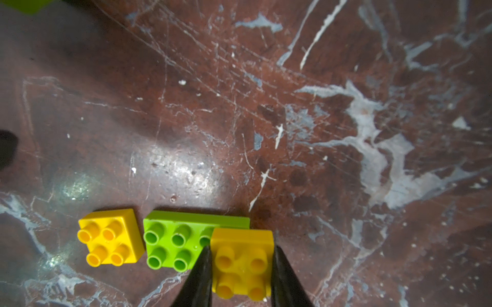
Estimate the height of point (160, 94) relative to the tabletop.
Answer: 0.0cm
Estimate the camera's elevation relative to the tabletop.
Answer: 9.5cm
